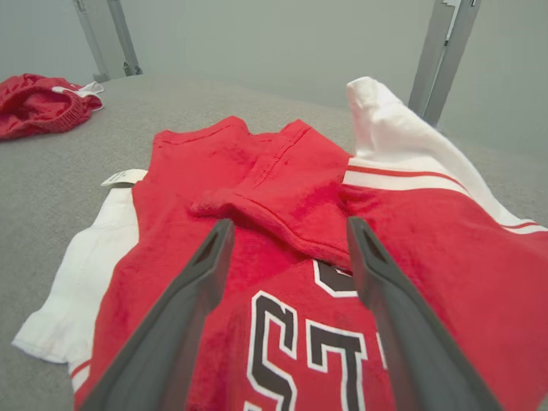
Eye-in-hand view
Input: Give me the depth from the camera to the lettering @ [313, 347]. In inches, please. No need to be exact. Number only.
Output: 5
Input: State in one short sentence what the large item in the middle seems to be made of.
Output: It seems to be made of soft fabric.
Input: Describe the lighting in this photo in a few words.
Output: Bright, even and diffuse.
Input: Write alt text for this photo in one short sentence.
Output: A gripper reaches over a red and white garment with bold lettering, spread on a grey surface.
